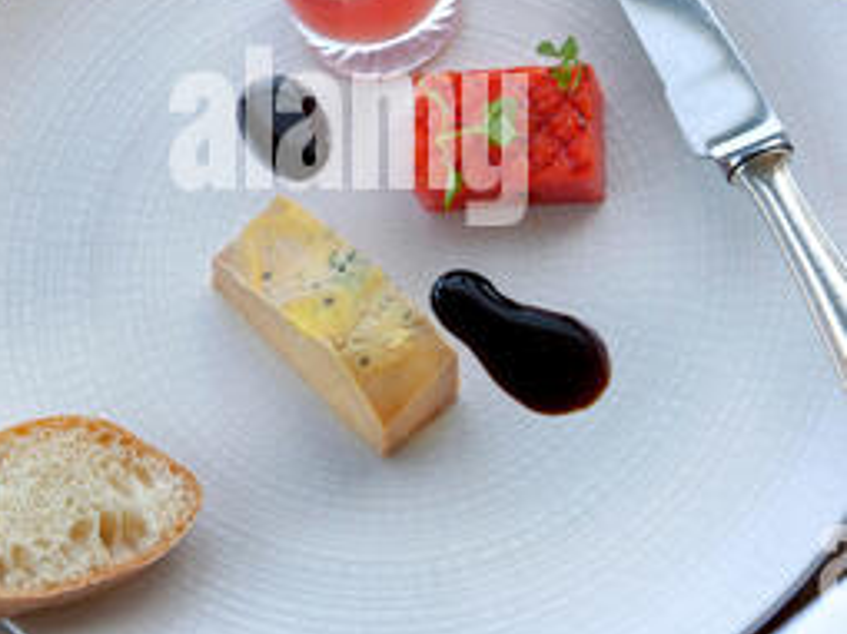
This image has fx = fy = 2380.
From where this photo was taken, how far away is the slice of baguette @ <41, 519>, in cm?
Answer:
61.4
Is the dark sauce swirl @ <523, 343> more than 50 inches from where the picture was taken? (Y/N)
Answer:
N
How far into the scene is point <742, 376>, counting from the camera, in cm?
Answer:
62.2
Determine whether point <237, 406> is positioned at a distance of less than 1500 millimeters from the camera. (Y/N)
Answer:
Y
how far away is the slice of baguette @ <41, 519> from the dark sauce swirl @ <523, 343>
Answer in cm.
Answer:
13.6
